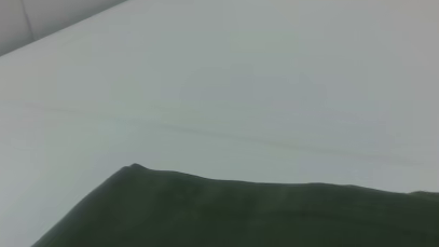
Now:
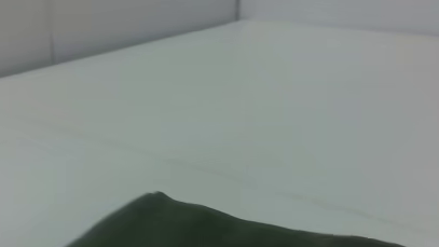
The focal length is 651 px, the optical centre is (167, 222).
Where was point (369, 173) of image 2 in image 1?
[337, 111]
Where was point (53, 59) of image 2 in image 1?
[30, 36]
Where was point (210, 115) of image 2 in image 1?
[185, 73]
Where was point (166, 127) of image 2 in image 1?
[143, 92]
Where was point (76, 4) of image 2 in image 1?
out of view
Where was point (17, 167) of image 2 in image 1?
[4, 155]
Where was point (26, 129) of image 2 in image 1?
[10, 115]
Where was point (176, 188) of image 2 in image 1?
[154, 154]
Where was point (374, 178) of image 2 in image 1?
[342, 116]
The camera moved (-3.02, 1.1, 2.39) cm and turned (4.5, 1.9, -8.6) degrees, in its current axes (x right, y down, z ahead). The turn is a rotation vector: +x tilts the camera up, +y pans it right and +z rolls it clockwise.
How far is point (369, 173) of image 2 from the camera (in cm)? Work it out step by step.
Match in image 1: (337, 111)
Lens distortion: small
With the camera's turn undone = (337, 111) rotated by (-4.5, -1.9, 8.6) degrees = (323, 188)
Parallax in x = 323 - 369 = -46 px
Pixels from centre = 323 - 167 = 156 px
Depth = (focal length * move right - pixels from centre * move ahead) / parallax = (651 * (-3.02) - 156 * 2.39) / (-46) = (-1966.02 - 372.84) / (-46) = -2338.86 / (-46) = 50.8 cm
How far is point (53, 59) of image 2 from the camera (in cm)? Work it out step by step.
Match in image 1: (30, 36)
Lens distortion: small
With the camera's turn undone = (30, 36) rotated by (-4.5, -1.9, 8.6) degrees = (36, 69)
Parallax in x = 36 - 53 = -17 px
Pixels from centre = 36 - 167 = -131 px
Depth = (focal length * move right - pixels from centre * move ahead) / parallax = (651 * (-3.02) - (-131) * 2.39) / (-17) = (-1966.02 - (-313.09)) / (-17) = -1652.93 / (-17) = 97.2 cm
